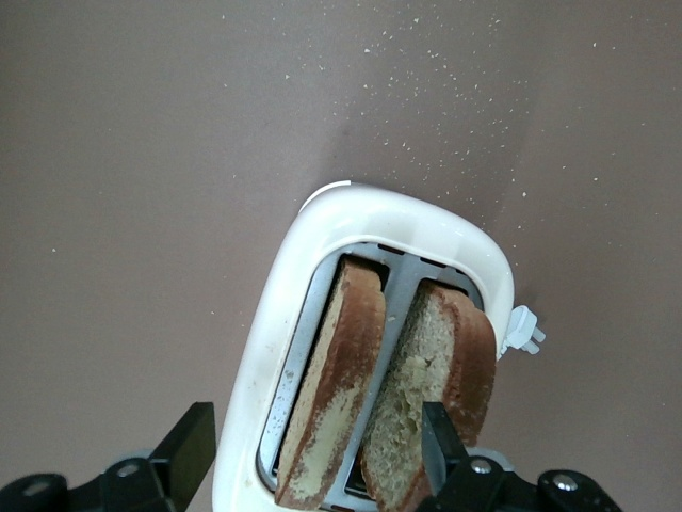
Prompt: In which direction and by how much should the end effector translate sideways to align with the slice seen at x=330, y=400?
Response: 5 millimetres right

Prompt: Say the depth of the slice seen at x=330, y=400.
Response: 144 millimetres

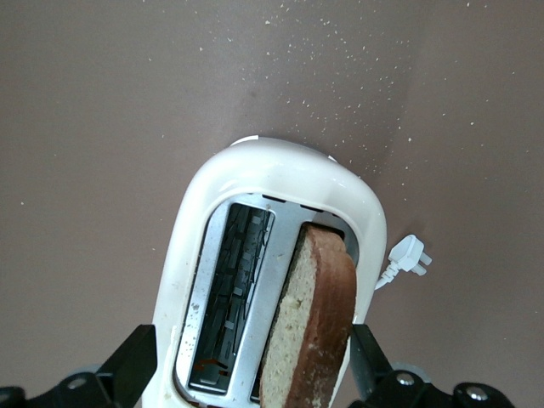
Prompt: In which direction and by how much should the end effector translate sideways to align with the toaster seen at x=248, y=203?
Response: 4 millimetres left

Prompt: Say the depth of the toasted slice seen at x=314, y=316.
Response: 137 millimetres

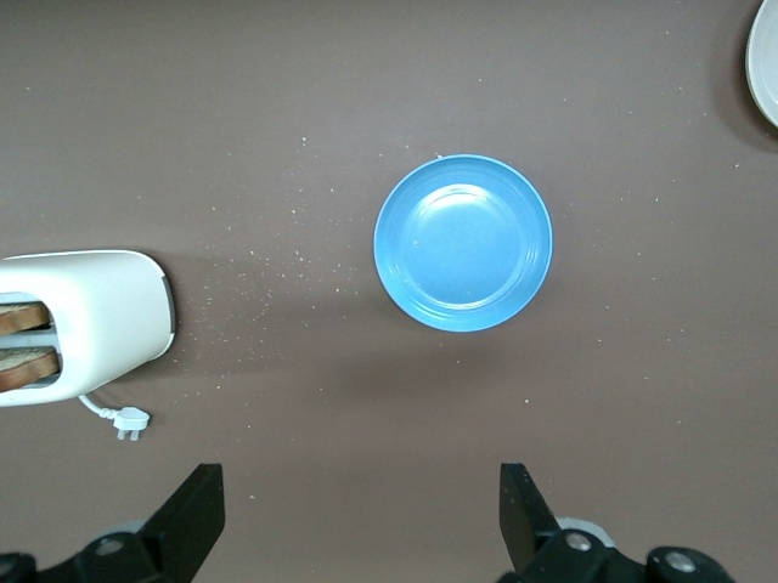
Prompt: In which direction and by how much should the end effector translate sideways to align with the blue plate seen at x=463, y=242?
Response: 90 millimetres right

Prompt: Say the depth of the blue plate seen at x=463, y=242.
Response: 543 millimetres

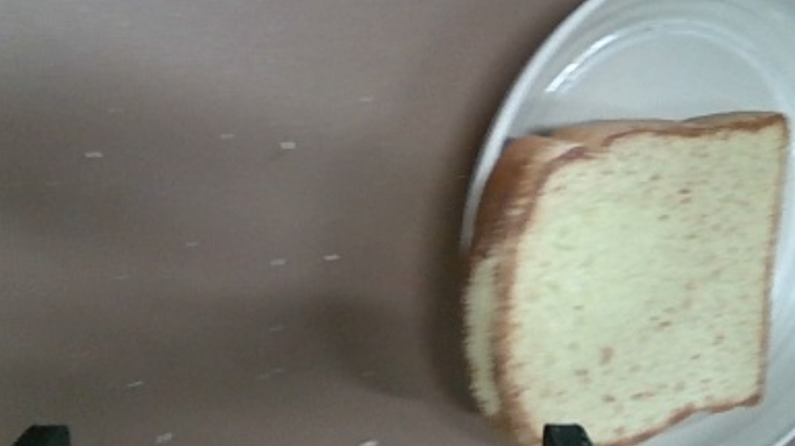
Prompt: In which direction and by how much should the end effector translate sideways to align with the plate seen at x=709, y=29?
Response: 141 millimetres right

Prompt: Say the depth of the slice seen at x=616, y=302.
Response: 255 millimetres

